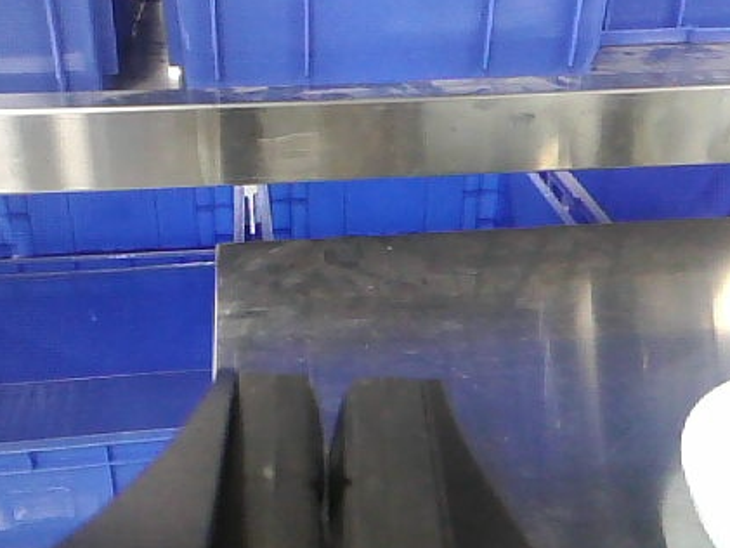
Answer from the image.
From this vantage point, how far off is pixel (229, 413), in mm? 104
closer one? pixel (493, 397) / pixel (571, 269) pixel (493, 397)
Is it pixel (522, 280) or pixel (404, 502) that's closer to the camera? pixel (404, 502)
